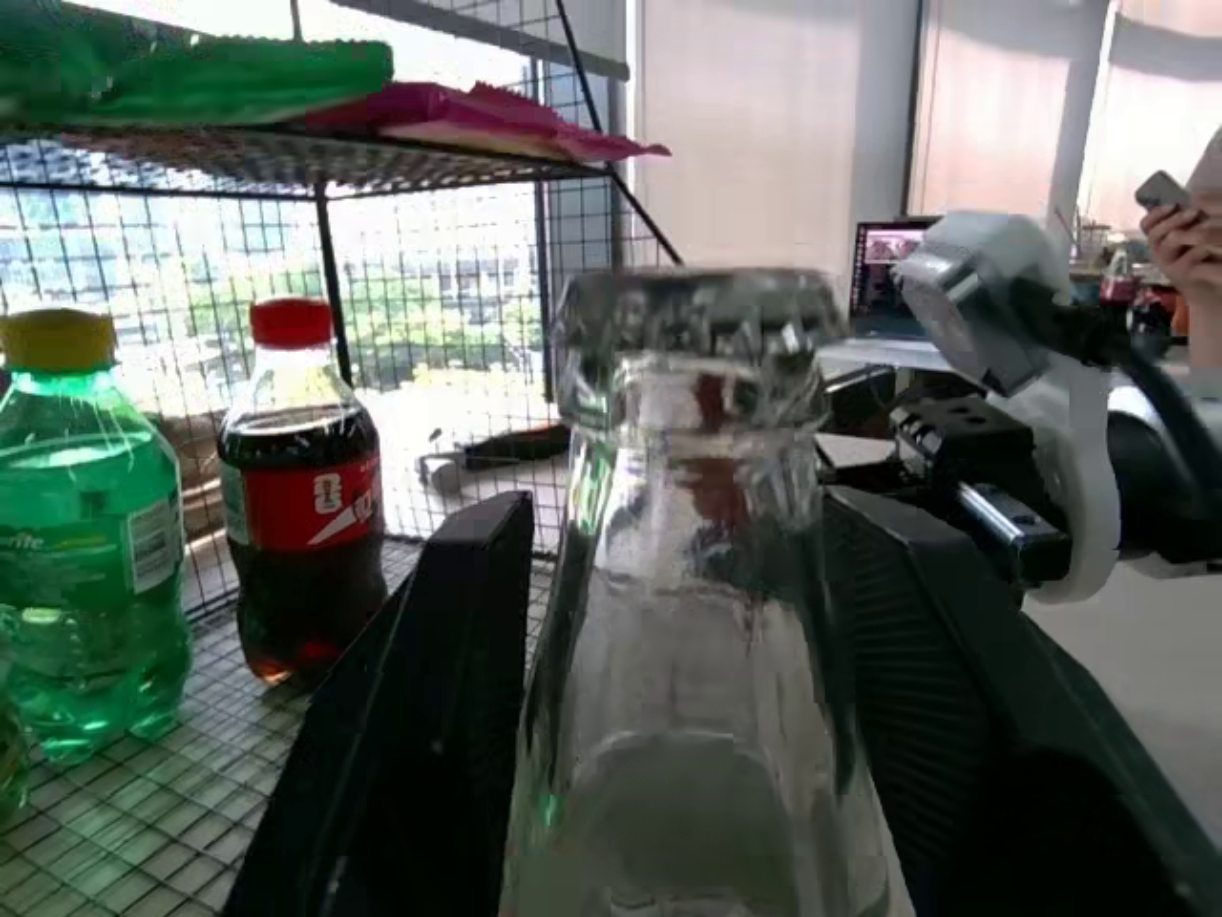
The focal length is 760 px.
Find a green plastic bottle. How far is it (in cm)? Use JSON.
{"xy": [90, 505], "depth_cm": 23.9}
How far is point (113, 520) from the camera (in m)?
0.243
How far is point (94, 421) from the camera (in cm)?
24.4
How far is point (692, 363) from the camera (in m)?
0.082
